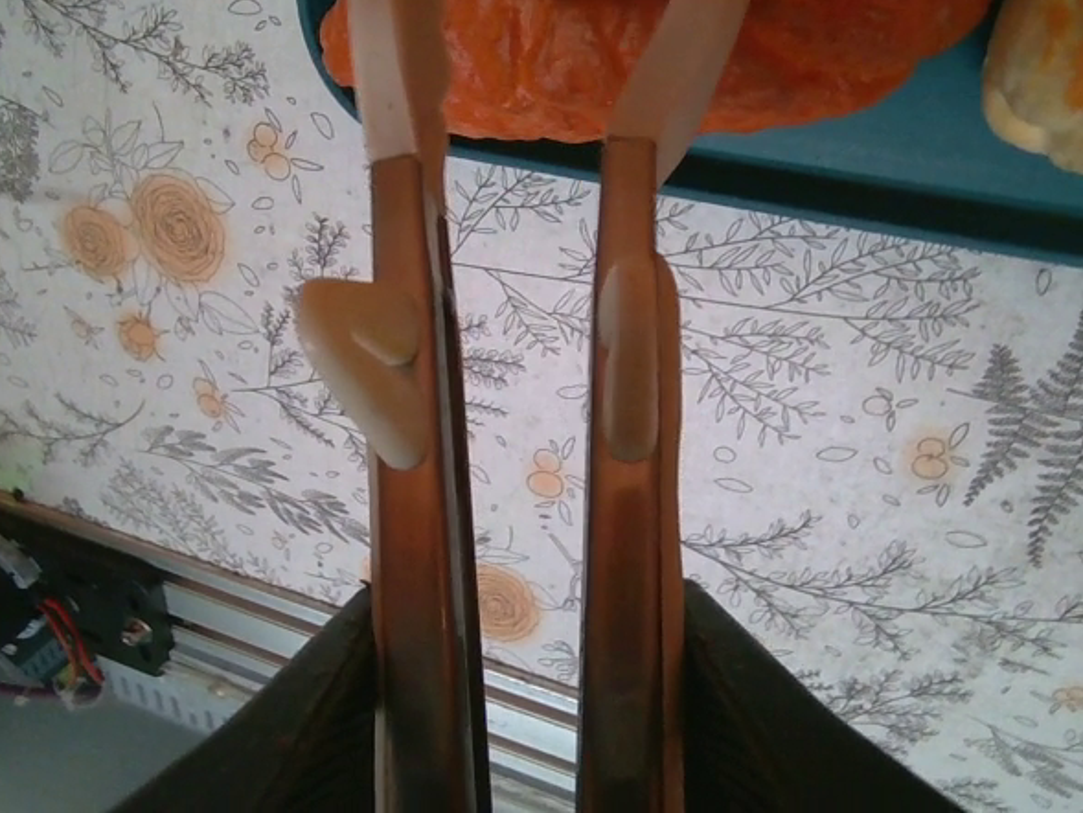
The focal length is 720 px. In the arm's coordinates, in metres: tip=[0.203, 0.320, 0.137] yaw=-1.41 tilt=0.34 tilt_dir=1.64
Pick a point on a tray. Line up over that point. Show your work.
Tray: at (911, 168)
Spot straight below the gripper: (527, 618)
Offset right in the image: about 0.053 m
Offset up in the image: about 0.042 m
Image right, in the arm's axes = (cos(yaw), sin(yaw)) = (cos(-1.41), sin(-1.41)) = (0.160, -0.987)
Image up, in the arm's axes = (-sin(yaw), cos(yaw)) = (0.987, 0.160)
Move = offset right * image right + offset up * image up = 0.053 * (0.160, -0.987) + 0.042 * (0.987, 0.160) = (0.050, -0.046) m
Target = tip + move = (0.203, 0.320) + (0.050, -0.046) = (0.253, 0.274) m
Distance to move = sqrt(0.050^2 + (-0.046)^2) = 0.068 m
Lined up already (within 0.02 m)? 0.068 >= 0.02, so no
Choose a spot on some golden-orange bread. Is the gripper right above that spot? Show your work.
Golden-orange bread: at (552, 11)
Spot straight below the gripper: (527, 618)
Offset right in the image: about -0.019 m, ignoring height (the point only appears right of the landing spot because of the viewpoint)
Offset up in the image: about 0.075 m
Image right, in the arm's axes = (cos(yaw), sin(yaw)) = (cos(-1.41), sin(-1.41)) = (0.160, -0.987)
Image up, in the arm's axes = (-sin(yaw), cos(yaw)) = (0.987, 0.160)
Move = offset right * image right + offset up * image up = -0.019 * (0.160, -0.987) + 0.075 * (0.987, 0.160) = (0.071, 0.031) m
Target = tip + move = (0.203, 0.320) + (0.071, 0.031) = (0.274, 0.351) m
Distance to move = sqrt(0.071^2 + 0.031^2) = 0.077 m
Lined up (within 0.02 m)? 0.077 >= 0.02, so no
